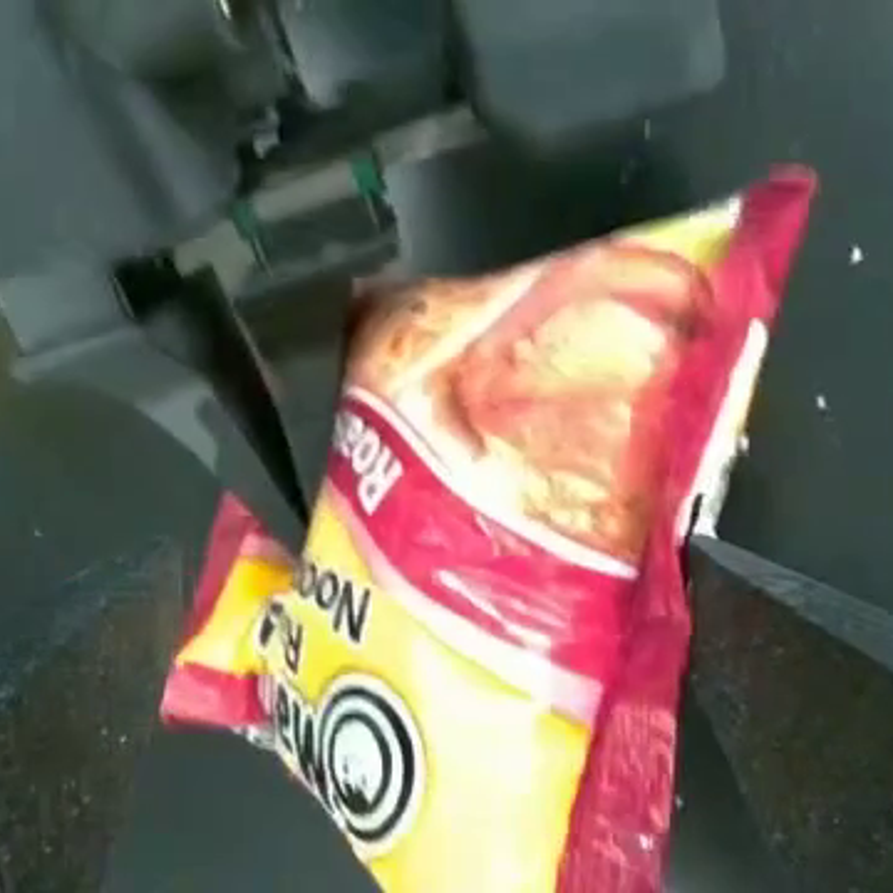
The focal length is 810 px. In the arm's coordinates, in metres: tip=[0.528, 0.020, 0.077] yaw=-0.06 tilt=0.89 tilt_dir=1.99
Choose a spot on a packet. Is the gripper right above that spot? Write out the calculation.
Packet: pixel (447, 658)
Going straight down, the gripper lands at: (494, 605)
Gap right in the picture ≈ -0.009 m
Gap up in the picture ≈ -0.007 m
Picture right, in the arm's axes = (cos(yaw), sin(yaw)) = (cos(-0.06), sin(-0.06)) = (0.998, -0.060)
Picture up, in the arm's axes = (-sin(yaw), cos(yaw)) = (0.060, 0.998)
Move = gap right × picture right + gap up × picture up = -0.009 × (0.998, -0.060) + (-0.007) × (0.060, 0.998) = (-0.009, -0.006) m
New position = tip + move = (0.528, 0.020) + (-0.009, -0.006) = (0.519, 0.014) m
Distance to move = √((-0.009)² + (-0.006)²) = 0.011 m
Lined up (within 0.02 m)? 0.011 < 0.02, so yes
